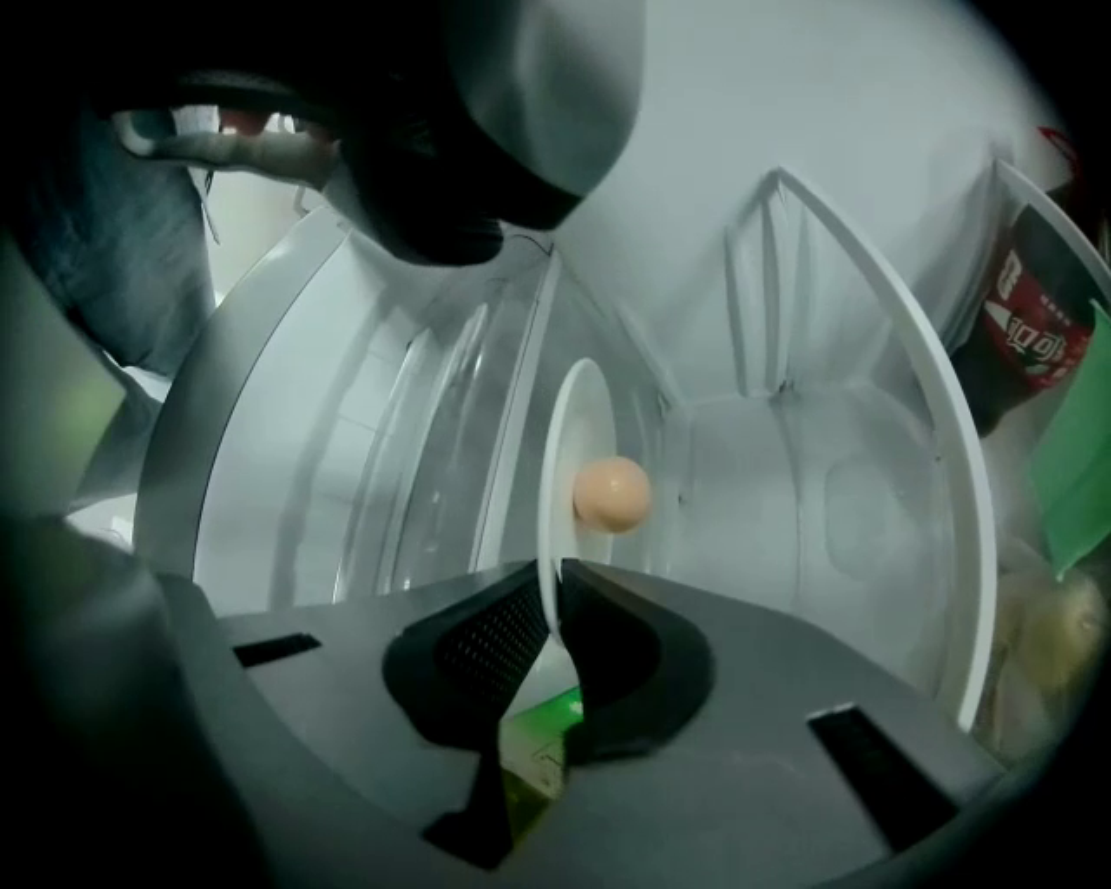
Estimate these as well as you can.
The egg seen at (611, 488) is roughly 0.04m across.
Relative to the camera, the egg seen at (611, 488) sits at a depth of 0.13m.
